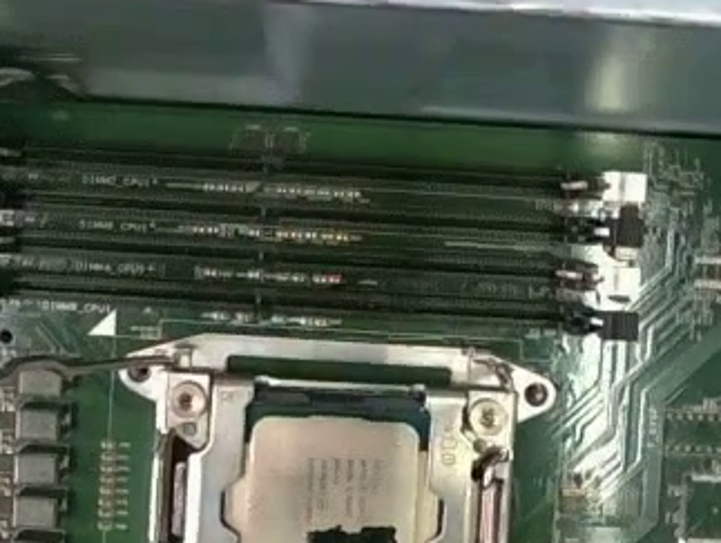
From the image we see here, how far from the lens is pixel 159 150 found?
0.668ft

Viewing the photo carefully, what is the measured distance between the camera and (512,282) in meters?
0.211

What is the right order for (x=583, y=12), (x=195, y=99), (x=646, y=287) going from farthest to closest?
(x=646, y=287) > (x=195, y=99) > (x=583, y=12)

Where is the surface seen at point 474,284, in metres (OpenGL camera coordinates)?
(0.026, -0.003, -0.210)

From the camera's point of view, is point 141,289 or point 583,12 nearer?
point 583,12

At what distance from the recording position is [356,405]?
20.8 centimetres

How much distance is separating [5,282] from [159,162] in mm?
46

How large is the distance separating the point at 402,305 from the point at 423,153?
0.036 m

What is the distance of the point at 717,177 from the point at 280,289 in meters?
0.107

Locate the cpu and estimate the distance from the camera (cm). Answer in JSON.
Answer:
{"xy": [340, 483], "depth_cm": 20.5}

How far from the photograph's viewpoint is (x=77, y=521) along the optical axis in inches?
8.22

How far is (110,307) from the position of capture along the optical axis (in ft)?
0.676

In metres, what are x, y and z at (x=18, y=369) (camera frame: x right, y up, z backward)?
(-0.079, -0.023, -0.201)

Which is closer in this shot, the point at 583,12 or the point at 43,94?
the point at 583,12

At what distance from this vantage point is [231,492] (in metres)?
0.205

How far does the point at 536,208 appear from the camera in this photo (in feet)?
0.688

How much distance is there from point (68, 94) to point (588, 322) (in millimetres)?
129

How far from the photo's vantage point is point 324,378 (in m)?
0.208
